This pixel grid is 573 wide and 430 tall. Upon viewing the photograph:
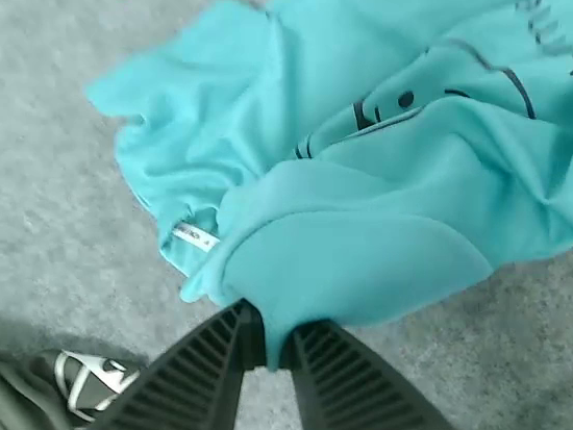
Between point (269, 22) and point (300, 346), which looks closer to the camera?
point (300, 346)

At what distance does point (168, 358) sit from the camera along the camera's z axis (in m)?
0.10

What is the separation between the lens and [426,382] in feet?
0.90

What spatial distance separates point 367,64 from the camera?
260 millimetres

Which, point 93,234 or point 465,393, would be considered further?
point 93,234

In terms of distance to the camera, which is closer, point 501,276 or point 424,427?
point 424,427

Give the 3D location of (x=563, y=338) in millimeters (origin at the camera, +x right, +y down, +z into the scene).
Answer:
(156, 70, 262)

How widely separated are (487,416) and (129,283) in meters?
0.24

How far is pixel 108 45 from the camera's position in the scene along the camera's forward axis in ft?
1.10

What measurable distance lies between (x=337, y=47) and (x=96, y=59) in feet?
0.58

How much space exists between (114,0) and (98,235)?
165mm

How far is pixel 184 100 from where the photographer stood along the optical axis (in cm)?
27.3

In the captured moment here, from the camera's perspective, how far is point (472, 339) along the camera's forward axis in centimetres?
27.1

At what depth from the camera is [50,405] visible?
28.1cm

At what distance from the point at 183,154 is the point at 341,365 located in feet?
0.65

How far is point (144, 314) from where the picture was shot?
12.30 inches

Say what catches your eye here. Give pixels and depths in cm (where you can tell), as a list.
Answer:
- olive shirt (28, 395): 28.1 cm
- teal shirt (382, 176)

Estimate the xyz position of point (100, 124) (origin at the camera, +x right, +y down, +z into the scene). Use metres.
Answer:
(-0.129, -0.063, 0.332)
